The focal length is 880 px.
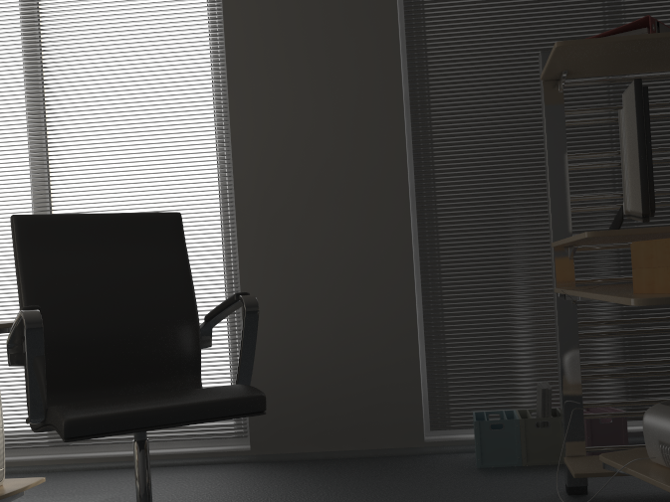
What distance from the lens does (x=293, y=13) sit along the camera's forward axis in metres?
4.08

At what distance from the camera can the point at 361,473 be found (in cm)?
363

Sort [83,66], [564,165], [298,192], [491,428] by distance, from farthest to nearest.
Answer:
[83,66]
[298,192]
[491,428]
[564,165]

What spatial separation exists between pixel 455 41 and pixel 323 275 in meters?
1.24

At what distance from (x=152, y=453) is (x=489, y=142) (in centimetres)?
213

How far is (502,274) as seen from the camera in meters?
3.99

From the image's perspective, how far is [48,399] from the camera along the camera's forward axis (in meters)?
2.45

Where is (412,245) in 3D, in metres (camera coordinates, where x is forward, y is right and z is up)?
(4.03, 0.36, 0.03)

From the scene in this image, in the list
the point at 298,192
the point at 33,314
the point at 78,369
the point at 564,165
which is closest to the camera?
the point at 33,314

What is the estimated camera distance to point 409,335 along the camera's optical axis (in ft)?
13.0

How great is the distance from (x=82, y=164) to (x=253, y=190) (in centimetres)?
92

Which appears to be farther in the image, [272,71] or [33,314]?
[272,71]

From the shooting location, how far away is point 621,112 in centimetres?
246

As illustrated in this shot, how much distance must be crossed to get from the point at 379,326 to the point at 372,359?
0.50ft

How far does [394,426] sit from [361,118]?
141 cm

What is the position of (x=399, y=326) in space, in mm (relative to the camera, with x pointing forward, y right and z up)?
(3978, 294, -343)

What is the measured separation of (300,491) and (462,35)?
2148 mm

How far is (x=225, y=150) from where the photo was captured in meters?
4.17

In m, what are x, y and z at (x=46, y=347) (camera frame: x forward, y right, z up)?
(2.44, -0.78, -0.26)

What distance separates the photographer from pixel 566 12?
3.98m

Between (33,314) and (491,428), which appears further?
(491,428)

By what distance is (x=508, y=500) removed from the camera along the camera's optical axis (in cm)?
302

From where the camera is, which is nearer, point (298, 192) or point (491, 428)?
point (491, 428)
